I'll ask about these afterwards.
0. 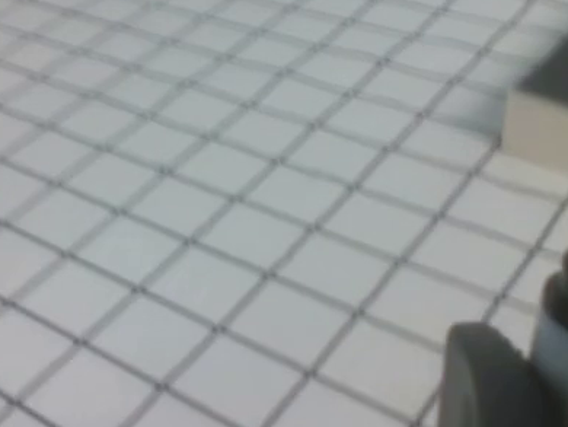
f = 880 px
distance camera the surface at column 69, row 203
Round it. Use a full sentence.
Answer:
In this image, the depth of the surface at column 69, row 203 is roughly 47cm.
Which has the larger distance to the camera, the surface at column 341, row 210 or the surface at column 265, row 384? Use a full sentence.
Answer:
Of the surface at column 341, row 210 and the surface at column 265, row 384, the one sitting further away is the surface at column 341, row 210.
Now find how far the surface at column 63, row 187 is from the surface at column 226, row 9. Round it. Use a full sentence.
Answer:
distance from the surface at column 226, row 9 to the surface at column 63, row 187 is roughly 22cm
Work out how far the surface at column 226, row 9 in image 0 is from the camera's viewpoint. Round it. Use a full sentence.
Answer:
The scene depth at the surface at column 226, row 9 in image 0 is 63cm.
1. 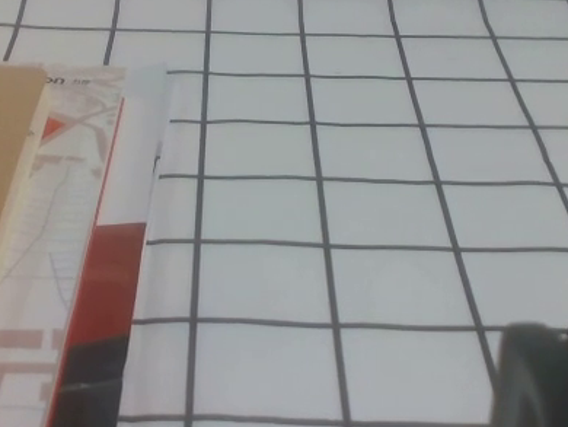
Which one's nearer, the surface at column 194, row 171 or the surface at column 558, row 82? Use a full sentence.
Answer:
Looking at the surface at column 194, row 171 and the surface at column 558, row 82, the camera sits closer to the surface at column 194, row 171.
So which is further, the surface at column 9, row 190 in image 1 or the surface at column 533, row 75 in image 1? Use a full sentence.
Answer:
Of the surface at column 9, row 190 in image 1 and the surface at column 533, row 75 in image 1, the camera is farther from the surface at column 533, row 75 in image 1.
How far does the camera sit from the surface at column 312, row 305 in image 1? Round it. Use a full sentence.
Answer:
The image puts the surface at column 312, row 305 in image 1 at a depth of 29cm.
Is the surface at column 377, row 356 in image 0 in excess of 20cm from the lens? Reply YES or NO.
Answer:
YES.
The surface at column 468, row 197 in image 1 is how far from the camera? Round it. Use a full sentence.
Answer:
The surface at column 468, row 197 in image 1 sits 34cm from the camera.
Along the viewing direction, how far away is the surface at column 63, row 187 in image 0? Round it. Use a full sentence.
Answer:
The camera is separated from the surface at column 63, row 187 in image 0 by 48cm.
